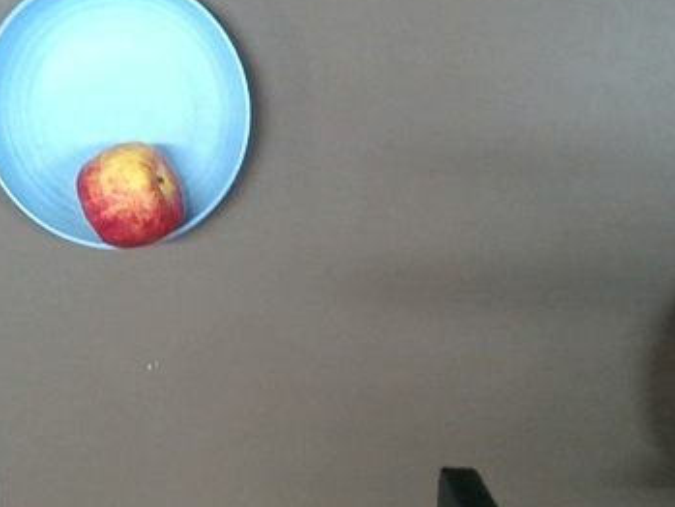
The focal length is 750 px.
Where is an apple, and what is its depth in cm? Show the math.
Location: (128, 188)
Endpoints: (106, 148), (153, 241)
Apparent size = √((153 − 106)² + (241 − 148)²) = 104 px
Actual size ≈ 7.1 cm
Distance = focal length × actual size ÷ apparent size = 750 × 7.1 ÷ 104 = 51.2 cm
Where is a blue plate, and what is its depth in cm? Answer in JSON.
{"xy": [107, 59], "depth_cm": 55.1}
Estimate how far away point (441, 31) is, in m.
0.546
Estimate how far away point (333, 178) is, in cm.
56.8
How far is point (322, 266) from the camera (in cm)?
58.1
